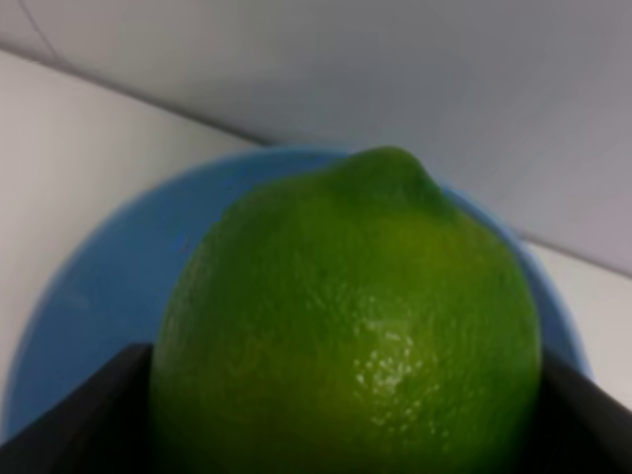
[INFO] lens-to-lime at (x=346, y=326) distance: 8.0 cm
[INFO] d(the point at (x=262, y=457), the lime at (x=346, y=326)): 2.0 cm
[INFO] range delta the point at (x=35, y=118) minus the point at (x=262, y=457): 25.4 cm
[INFO] the point at (x=239, y=243) z-depth: 9.0 cm
[INFO] depth of the point at (x=234, y=44): 24.4 cm
